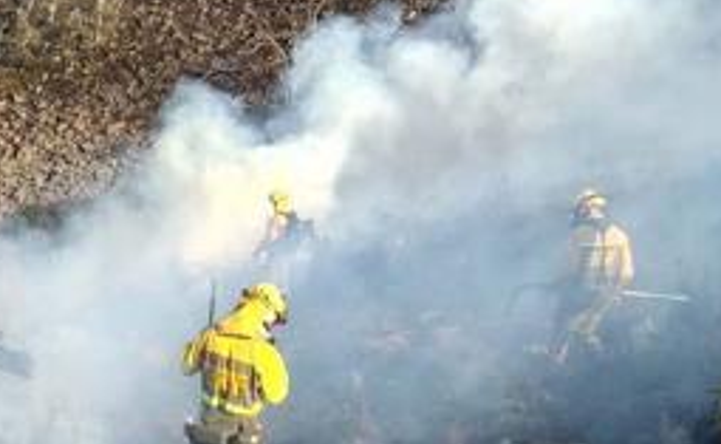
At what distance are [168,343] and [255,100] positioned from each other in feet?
32.4

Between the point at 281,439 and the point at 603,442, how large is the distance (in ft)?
8.61

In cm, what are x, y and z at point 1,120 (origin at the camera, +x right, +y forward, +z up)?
(-650, 2468, 185)

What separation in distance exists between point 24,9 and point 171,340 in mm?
16225

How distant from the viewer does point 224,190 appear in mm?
14903

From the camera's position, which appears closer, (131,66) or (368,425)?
(368,425)

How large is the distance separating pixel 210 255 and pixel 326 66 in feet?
13.0

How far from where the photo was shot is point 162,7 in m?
28.6

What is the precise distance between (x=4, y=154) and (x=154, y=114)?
8.69ft

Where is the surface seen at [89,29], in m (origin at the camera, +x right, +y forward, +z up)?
(-5.43, 27.47, 3.86)

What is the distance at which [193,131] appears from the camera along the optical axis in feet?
62.0

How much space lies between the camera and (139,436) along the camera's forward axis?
1129 centimetres

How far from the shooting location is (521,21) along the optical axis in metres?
17.2

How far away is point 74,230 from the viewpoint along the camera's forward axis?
18391 mm

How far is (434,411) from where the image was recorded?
11.4m

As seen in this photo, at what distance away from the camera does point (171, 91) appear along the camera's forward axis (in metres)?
24.2

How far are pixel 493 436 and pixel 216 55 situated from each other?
15.9 metres

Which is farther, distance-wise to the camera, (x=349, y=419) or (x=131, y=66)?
(x=131, y=66)

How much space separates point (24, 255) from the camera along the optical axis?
17064 millimetres

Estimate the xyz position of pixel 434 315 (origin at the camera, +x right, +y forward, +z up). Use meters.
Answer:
(0.69, 13.35, -0.89)
